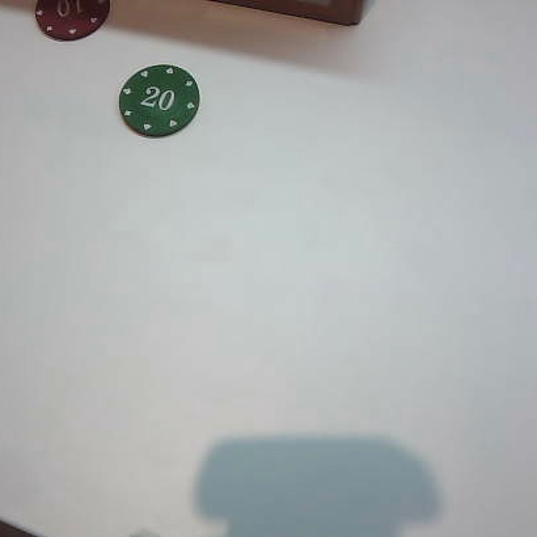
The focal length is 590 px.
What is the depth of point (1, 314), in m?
0.259
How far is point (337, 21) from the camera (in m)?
0.288
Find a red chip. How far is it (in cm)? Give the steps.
Position in the image: (67, 20)
Edges: (37, 20), (105, 20)
Apparent size = 105 - 37 = 68 px
Real size ≈ 3.6 cm
Distance = focal length · real size / apparent size = 590 · 3.6 / 68 = 31.2 cm
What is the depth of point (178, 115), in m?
0.281
